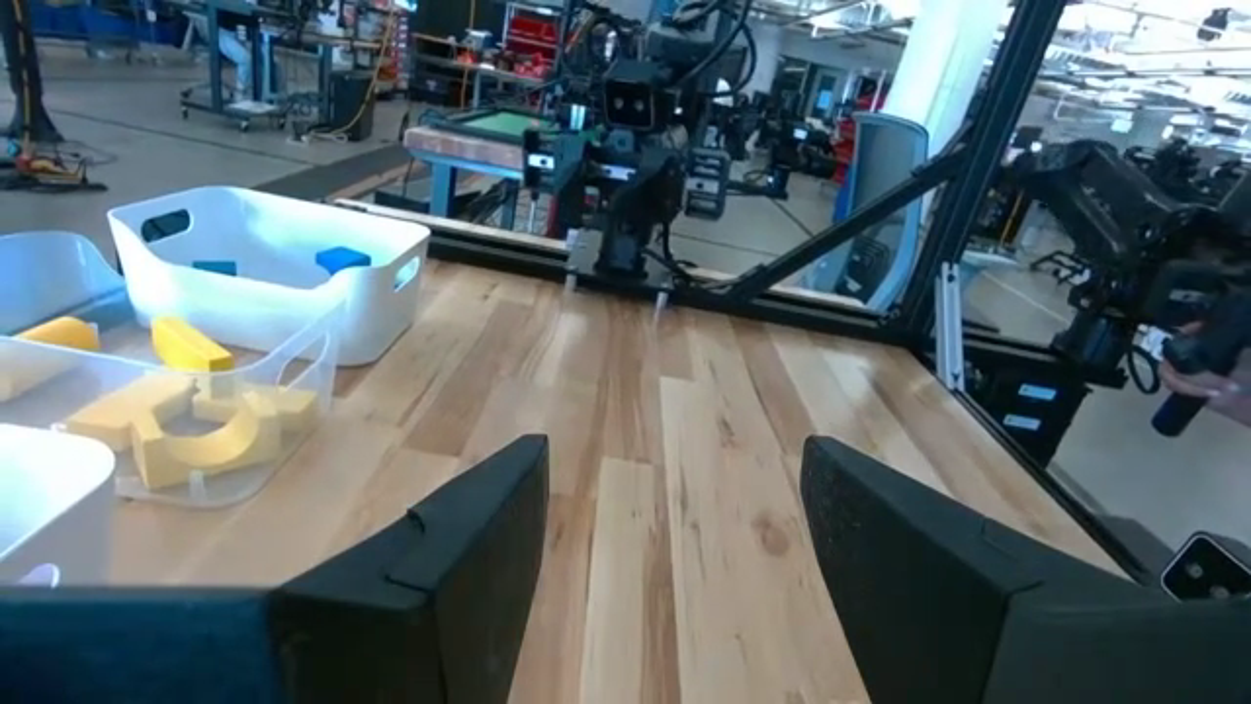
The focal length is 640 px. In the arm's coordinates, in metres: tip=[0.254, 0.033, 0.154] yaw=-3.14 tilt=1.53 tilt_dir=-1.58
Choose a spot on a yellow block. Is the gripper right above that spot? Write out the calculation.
Yellow block: at (188, 352)
Going straight down, the gripper lands: below the picture
Offset right in the picture ≈ -0.255 m
Offset up in the picture ≈ 0.251 m
Picture right, in the arm's axes = (cos(yaw), sin(yaw)) = (cos(-3.14), sin(-3.14)) = (-1.000, -0.002)
Picture up, in the arm's axes = (-sin(yaw), cos(yaw)) = (0.002, -1.000)
Move = offset right · picture right + offset up · picture up = -0.255 · (-1.000, -0.002) + 0.251 · (0.002, -1.000) = (0.256, -0.250) m
Goal = tip + move = (0.254, 0.033) + (0.256, -0.250) = (0.510, -0.217) m
Length of the move = √(0.256² + (-0.250)²) = 0.358 m
Lined up (within 0.02 m)? 0.358 ≥ 0.02, so no
